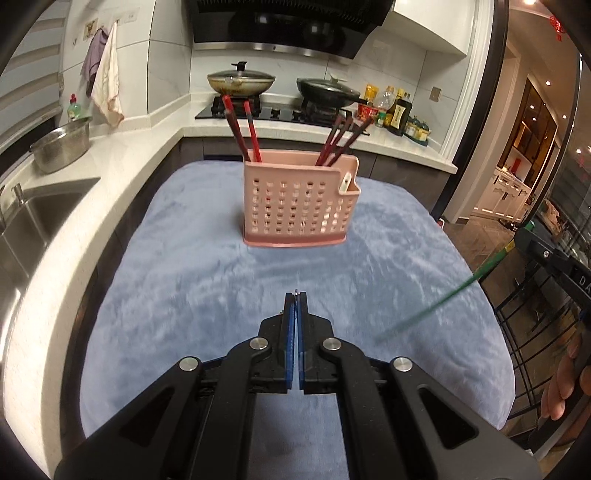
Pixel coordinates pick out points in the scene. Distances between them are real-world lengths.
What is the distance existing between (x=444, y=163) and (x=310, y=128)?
2.382 ft

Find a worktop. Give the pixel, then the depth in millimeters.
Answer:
(222, 295), 295 millimeters

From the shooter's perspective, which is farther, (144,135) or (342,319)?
(144,135)

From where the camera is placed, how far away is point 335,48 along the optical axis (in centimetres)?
89.8

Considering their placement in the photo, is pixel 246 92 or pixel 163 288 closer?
pixel 163 288

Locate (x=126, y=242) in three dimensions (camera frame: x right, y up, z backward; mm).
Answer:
(-372, -6, -399)

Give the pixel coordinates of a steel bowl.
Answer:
(61,148)

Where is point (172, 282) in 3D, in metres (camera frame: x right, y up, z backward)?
(-0.180, -0.063, -0.294)

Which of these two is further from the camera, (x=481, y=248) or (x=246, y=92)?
(x=481, y=248)

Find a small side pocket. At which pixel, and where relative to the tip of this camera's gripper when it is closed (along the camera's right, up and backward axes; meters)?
(349, 185), offset (0.096, 0.132, -0.260)

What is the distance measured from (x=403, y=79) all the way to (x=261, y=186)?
1.50 metres

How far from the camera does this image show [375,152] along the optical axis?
2.857 feet

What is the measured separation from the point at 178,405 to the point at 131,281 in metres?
0.32

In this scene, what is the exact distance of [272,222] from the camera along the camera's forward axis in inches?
13.97

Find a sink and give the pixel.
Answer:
[33, 218]

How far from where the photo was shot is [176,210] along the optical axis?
1.362 feet

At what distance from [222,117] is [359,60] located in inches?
37.38

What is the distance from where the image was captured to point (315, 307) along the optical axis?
0.31m

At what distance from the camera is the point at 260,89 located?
2.787 ft

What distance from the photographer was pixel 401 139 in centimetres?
107.2

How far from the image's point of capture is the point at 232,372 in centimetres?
6.3

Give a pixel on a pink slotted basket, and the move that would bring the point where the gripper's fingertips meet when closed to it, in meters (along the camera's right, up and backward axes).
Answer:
(296, 207), offset (0.001, 0.083, -0.210)
